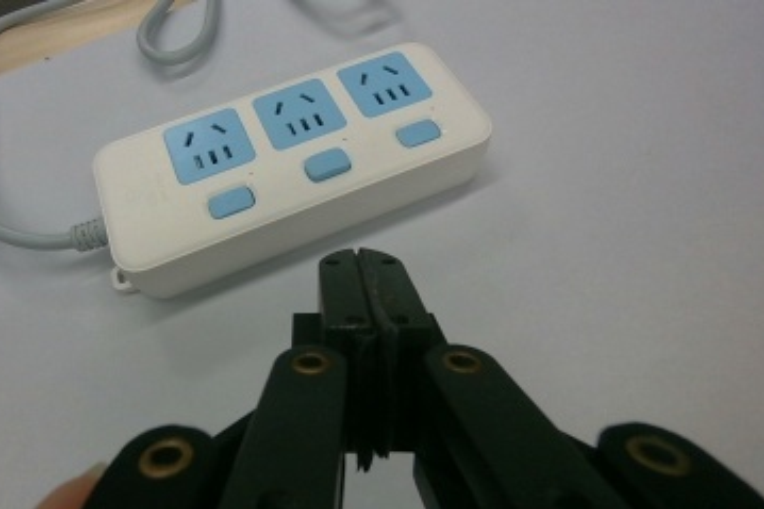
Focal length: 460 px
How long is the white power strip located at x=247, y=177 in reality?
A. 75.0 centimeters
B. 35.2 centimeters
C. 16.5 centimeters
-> C.
